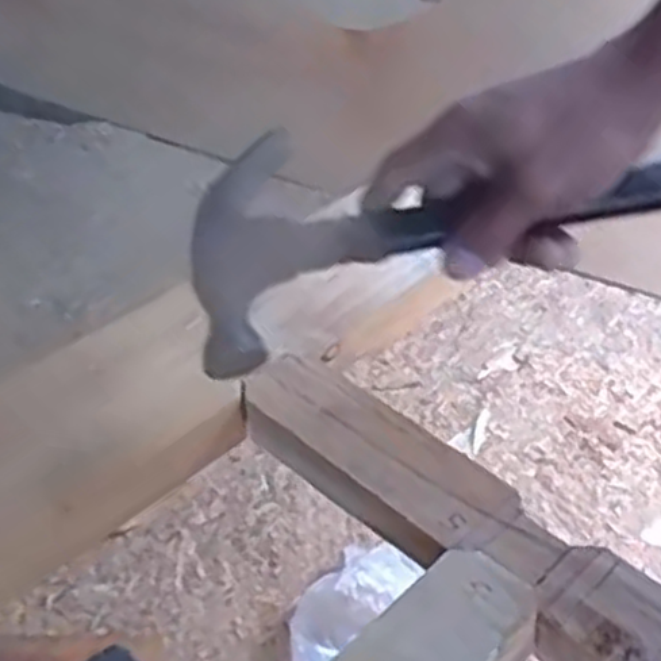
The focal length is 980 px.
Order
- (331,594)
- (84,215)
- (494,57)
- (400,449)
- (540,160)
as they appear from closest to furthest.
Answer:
1. (540,160)
2. (400,449)
3. (331,594)
4. (494,57)
5. (84,215)

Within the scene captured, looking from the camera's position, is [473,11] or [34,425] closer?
[34,425]

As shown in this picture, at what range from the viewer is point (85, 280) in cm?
155.4

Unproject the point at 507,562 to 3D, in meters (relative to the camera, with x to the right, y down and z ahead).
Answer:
(0.081, 0.105, 0.452)

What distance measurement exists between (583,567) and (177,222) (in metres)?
1.304

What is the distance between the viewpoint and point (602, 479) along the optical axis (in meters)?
1.139

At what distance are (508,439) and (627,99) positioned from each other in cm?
83.4

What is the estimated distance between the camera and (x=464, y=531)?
0.467m

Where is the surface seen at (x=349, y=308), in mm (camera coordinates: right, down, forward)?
(12, -14, 600)

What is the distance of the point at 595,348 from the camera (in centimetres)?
130.9

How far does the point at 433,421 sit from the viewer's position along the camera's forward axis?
1242mm

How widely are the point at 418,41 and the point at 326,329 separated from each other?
37.13 inches

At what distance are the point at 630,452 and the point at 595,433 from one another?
0.164 ft

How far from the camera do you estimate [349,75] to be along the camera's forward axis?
1.420 m

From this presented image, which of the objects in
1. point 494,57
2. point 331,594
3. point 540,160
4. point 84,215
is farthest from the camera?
point 84,215

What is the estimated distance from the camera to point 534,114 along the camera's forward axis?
0.400 m

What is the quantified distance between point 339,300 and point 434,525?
178mm

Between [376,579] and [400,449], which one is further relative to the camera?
[376,579]

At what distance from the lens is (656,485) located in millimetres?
1127

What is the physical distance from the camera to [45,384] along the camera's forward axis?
1.883 feet

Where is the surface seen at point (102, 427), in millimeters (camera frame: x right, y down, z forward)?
(-122, 51, 552)

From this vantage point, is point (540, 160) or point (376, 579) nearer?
point (540, 160)

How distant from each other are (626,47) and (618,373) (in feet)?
3.036
